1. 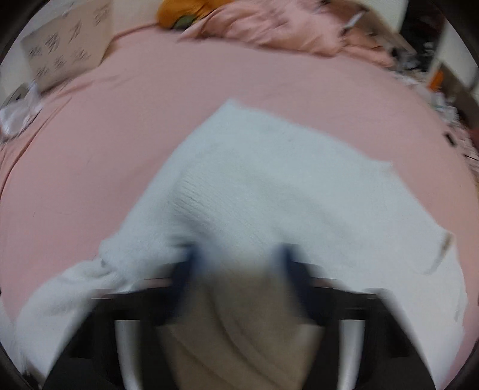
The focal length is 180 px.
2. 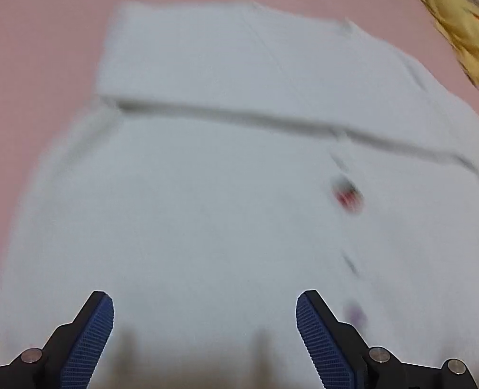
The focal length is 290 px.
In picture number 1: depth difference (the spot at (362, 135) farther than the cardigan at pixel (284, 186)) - 0.065 m
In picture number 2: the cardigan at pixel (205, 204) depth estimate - 0.206 m
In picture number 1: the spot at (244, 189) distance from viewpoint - 0.123 m
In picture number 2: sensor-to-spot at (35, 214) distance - 0.172 m
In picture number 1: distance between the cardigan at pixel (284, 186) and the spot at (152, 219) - 0.093 m
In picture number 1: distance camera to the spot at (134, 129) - 0.169 m
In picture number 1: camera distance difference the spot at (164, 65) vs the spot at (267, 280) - 0.161 m
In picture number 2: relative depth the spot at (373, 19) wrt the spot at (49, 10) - 0.133 m
